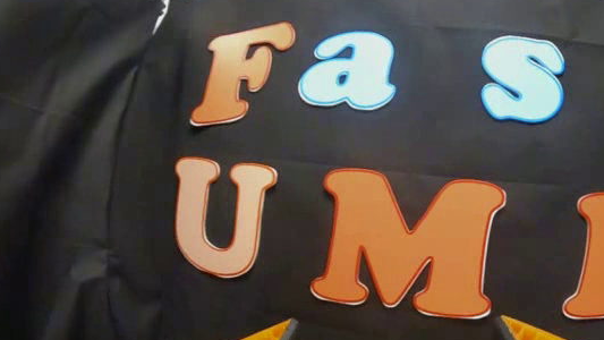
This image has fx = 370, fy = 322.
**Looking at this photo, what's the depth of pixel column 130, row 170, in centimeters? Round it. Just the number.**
108

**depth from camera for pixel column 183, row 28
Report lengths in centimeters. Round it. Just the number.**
121

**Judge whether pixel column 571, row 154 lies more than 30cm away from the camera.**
Yes.

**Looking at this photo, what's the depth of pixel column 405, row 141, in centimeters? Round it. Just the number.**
77

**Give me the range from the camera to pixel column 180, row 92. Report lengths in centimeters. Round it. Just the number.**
111

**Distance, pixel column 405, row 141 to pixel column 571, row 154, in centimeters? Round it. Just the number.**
36

